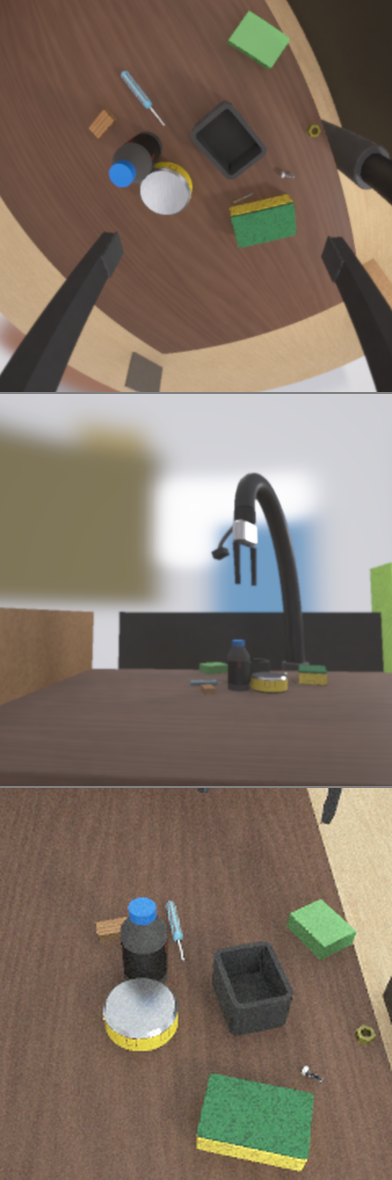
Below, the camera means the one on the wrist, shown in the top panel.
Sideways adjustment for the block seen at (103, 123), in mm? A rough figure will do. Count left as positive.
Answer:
193
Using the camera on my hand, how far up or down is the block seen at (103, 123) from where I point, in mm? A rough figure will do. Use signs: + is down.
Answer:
-21
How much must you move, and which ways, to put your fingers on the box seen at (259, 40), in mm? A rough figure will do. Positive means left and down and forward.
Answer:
-47, -136, 243
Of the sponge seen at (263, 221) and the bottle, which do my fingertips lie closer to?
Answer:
bottle
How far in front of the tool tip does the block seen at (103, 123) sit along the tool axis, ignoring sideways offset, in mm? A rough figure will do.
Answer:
243
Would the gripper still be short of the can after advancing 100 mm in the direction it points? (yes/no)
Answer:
Yes
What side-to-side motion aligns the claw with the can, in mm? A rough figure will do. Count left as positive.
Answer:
89
